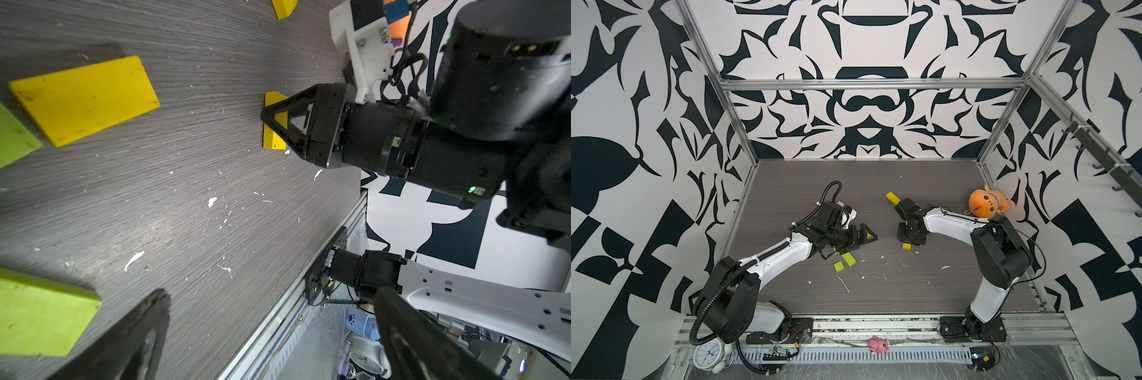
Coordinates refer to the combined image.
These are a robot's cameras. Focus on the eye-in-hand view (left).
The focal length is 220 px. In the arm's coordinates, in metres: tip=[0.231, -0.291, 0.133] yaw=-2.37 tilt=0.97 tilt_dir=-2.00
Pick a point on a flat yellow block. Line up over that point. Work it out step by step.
Flat yellow block: at (85, 98)
Where the gripper would land: (145, 236)
Gap right in the image ≈ -0.030 m
Gap up in the image ≈ 0.089 m
Image right, in the arm's axes = (cos(yaw), sin(yaw)) = (cos(-2.37), sin(-2.37)) = (-0.717, -0.697)
Image up, in the arm's axes = (-sin(yaw), cos(yaw)) = (0.697, -0.717)
Move = gap right · image right + gap up · image up = -0.030 · (-0.717, -0.697) + 0.089 · (0.697, -0.717) = (0.084, -0.043) m
Target = tip + move = (0.231, -0.291) + (0.084, -0.043) = (0.315, -0.334) m
Length of the move = √(0.084² + (-0.043)²) = 0.094 m
Lined up already (within 0.02 m)? 0.094 ≥ 0.02, so no
